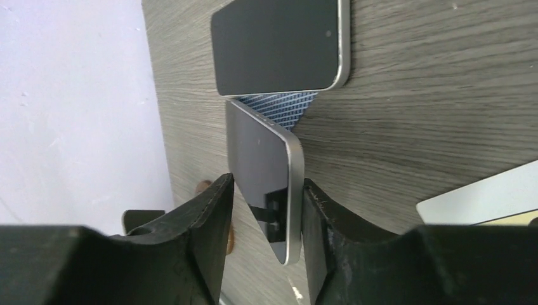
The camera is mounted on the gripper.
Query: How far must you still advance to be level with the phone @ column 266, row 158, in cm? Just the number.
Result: 1.5
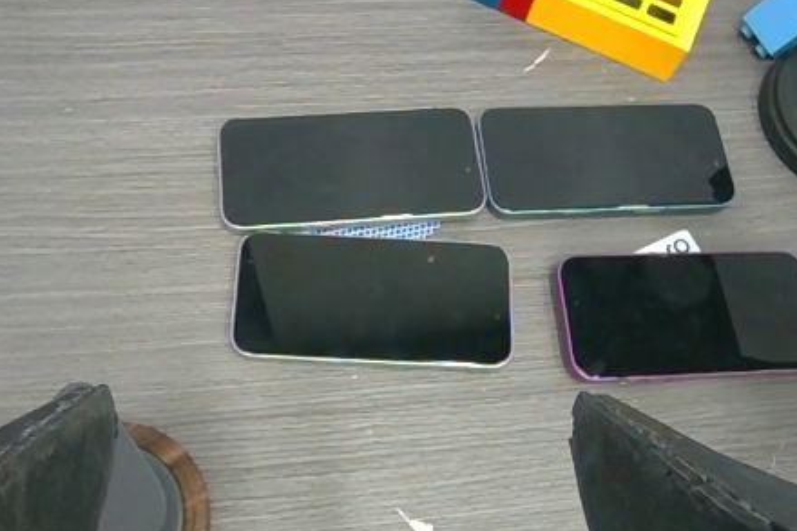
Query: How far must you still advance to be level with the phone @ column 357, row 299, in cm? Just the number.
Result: 18.9
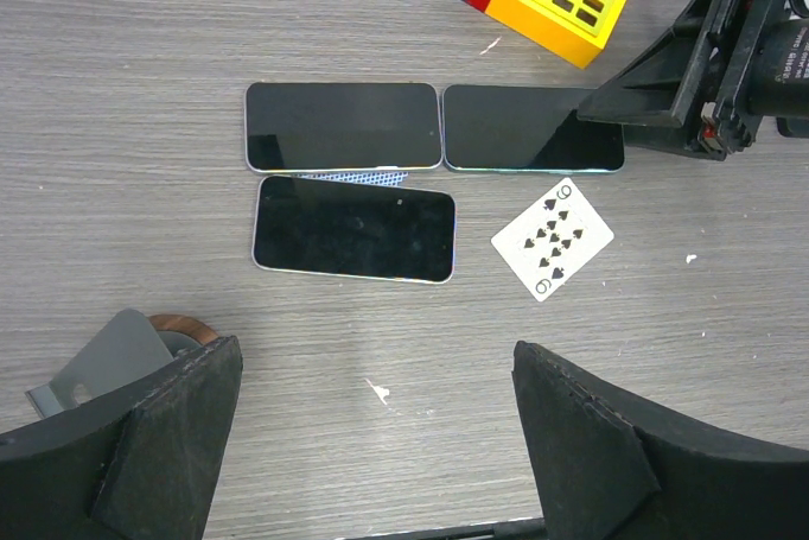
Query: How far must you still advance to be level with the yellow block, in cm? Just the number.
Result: 32.9
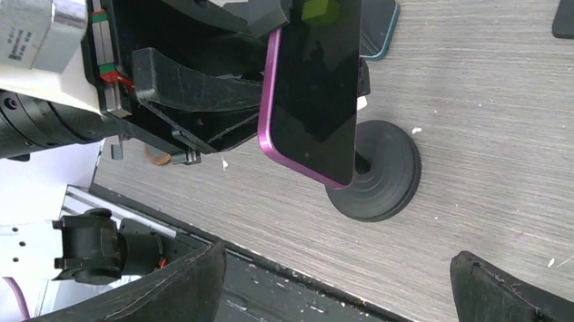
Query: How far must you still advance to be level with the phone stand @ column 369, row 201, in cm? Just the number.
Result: 19.7
